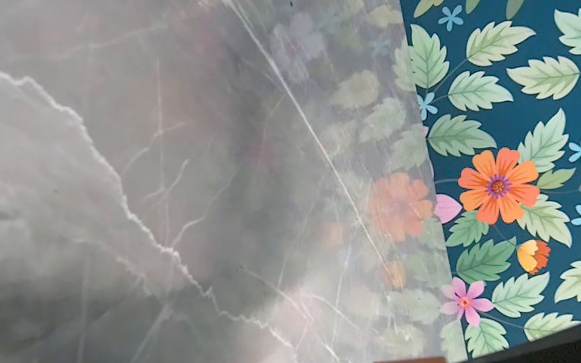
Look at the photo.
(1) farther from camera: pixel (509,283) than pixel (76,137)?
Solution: yep
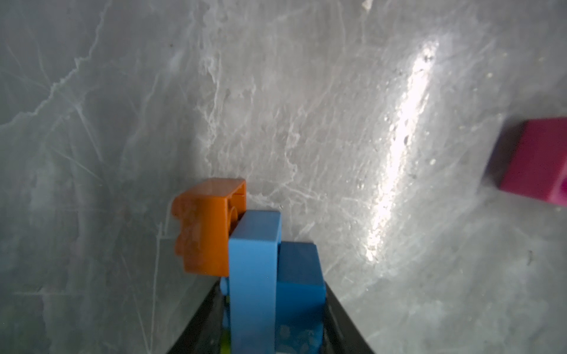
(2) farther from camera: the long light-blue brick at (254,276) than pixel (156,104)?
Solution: nope
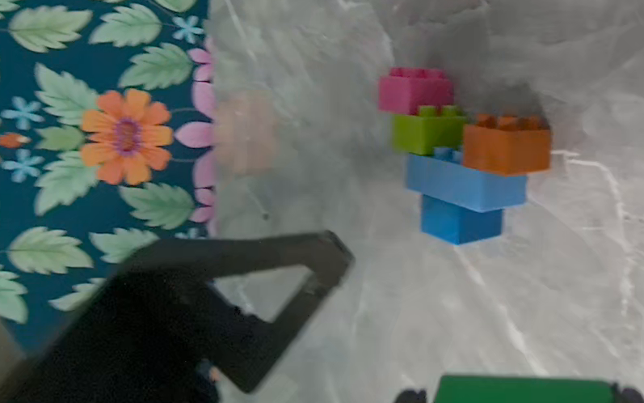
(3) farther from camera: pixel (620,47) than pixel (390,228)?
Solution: nope
